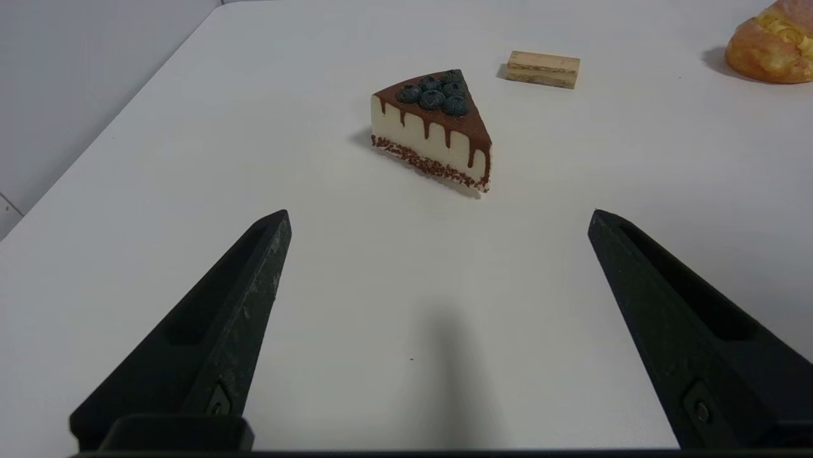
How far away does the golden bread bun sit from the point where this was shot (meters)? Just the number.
0.331
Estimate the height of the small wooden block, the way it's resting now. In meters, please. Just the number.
0.015
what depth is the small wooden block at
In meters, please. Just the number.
0.343
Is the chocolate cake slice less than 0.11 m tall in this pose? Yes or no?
yes
